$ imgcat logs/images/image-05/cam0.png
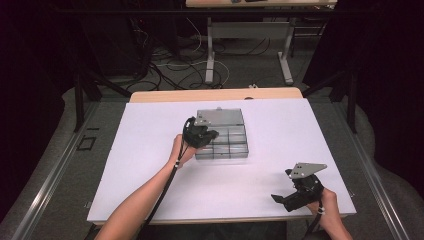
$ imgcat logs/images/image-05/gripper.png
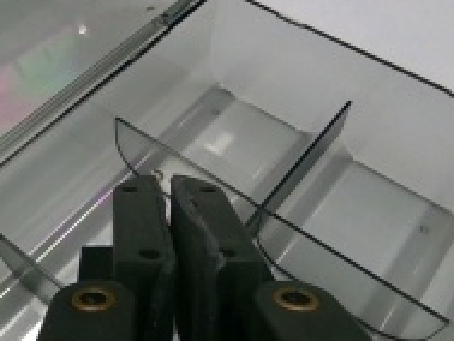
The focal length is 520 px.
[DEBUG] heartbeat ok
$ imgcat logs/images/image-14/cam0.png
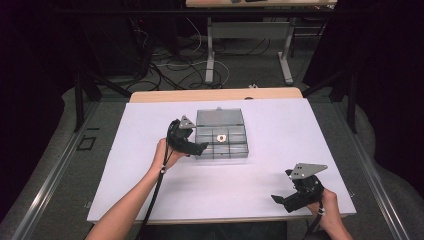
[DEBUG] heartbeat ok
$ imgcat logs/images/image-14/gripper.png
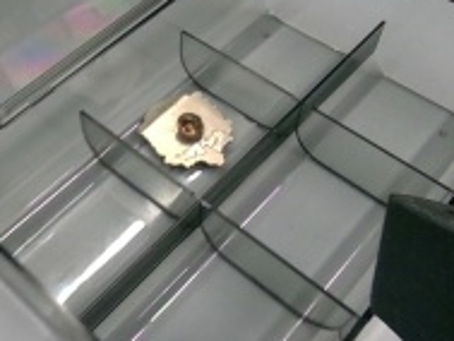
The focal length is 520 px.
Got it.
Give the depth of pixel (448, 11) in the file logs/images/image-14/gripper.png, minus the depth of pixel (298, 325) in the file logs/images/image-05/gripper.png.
15.2 cm

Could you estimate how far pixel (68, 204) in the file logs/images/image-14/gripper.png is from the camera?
19.7 cm

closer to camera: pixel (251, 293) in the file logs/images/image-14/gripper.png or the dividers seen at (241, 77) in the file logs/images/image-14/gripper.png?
Pixel (251, 293) in the file logs/images/image-14/gripper.png

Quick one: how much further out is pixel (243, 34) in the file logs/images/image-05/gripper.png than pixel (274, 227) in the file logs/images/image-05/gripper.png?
4.1 cm

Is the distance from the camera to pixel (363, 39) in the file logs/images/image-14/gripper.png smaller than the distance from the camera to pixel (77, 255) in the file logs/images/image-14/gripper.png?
No

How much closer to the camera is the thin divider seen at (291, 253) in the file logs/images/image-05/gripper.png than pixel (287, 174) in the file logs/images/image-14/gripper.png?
4.6 cm

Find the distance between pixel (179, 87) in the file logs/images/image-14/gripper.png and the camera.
23.8 cm

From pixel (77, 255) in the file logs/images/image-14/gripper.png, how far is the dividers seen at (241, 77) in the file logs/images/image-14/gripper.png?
9.8 cm

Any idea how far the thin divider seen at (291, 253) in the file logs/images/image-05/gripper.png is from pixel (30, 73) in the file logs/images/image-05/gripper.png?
13.7 cm

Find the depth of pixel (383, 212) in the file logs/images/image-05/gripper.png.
20.1 cm

